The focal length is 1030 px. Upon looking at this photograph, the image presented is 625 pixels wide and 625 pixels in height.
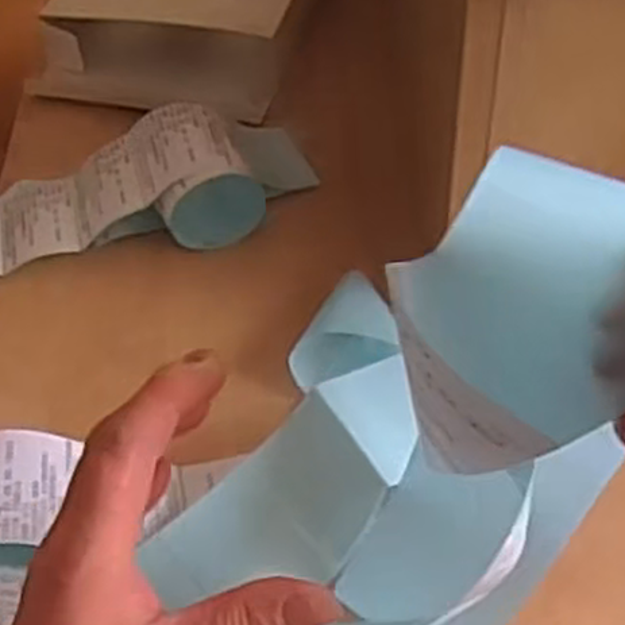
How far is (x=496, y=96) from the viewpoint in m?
0.555

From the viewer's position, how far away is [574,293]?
0.276 meters

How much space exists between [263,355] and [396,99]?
0.267m

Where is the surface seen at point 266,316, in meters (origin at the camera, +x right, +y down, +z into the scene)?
(-0.032, 0.003, 0.704)

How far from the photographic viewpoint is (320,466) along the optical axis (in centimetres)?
55.2

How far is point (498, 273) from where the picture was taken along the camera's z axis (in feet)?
0.892

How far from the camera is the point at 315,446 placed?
21.84 inches

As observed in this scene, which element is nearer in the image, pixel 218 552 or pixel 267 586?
pixel 267 586

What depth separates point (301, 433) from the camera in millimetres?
559

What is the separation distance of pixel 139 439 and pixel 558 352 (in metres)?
0.127

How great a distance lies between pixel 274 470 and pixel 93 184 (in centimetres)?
30.6

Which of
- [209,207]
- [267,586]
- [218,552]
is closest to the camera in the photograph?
[267,586]

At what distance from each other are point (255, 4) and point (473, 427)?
63.3 cm

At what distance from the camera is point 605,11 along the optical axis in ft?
1.685

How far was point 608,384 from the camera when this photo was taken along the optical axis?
0.295 m

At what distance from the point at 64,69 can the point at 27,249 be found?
0.734ft

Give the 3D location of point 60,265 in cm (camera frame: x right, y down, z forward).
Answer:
(-18.4, -3.4, 74.2)

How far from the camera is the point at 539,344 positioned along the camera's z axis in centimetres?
28.7

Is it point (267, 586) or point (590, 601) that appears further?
point (590, 601)

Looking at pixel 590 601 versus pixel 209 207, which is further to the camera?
pixel 209 207

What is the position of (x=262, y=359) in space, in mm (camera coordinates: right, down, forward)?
(-33, 32, 676)

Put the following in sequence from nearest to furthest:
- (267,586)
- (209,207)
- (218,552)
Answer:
(267,586) → (218,552) → (209,207)

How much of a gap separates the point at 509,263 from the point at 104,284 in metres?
0.504
